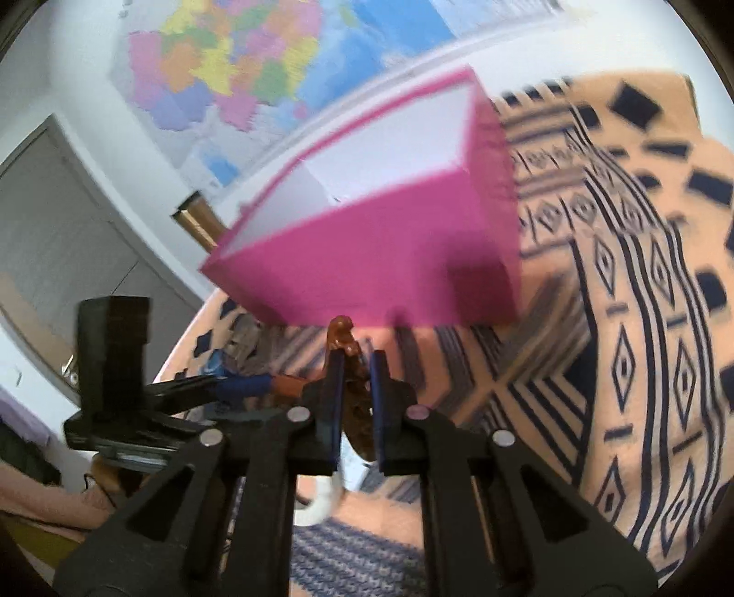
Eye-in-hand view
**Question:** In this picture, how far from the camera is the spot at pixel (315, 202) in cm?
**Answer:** 42.5 cm from the camera.

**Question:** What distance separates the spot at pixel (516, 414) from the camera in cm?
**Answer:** I'd estimate 11.4 cm.

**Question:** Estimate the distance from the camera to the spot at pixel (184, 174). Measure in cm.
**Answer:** It's about 67.4 cm away.

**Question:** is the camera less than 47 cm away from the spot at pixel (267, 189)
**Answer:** yes

